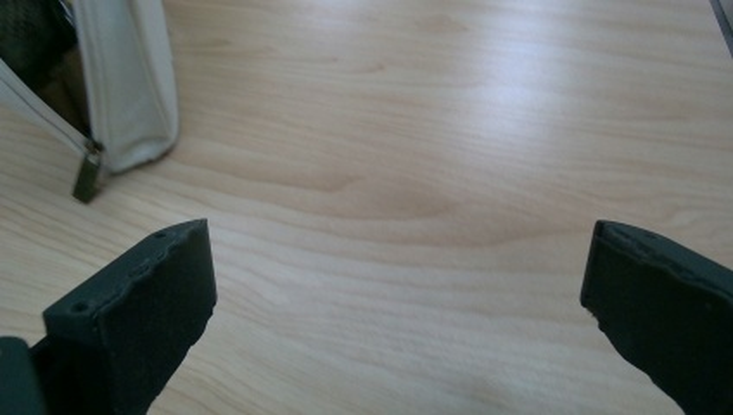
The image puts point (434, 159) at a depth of 19.8 cm.
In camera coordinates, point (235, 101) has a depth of 23.3 cm.
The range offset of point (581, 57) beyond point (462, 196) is 6.3 cm.
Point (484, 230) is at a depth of 17.2 cm.
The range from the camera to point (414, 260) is 16.5 cm.
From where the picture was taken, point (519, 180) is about 18.8 cm away.
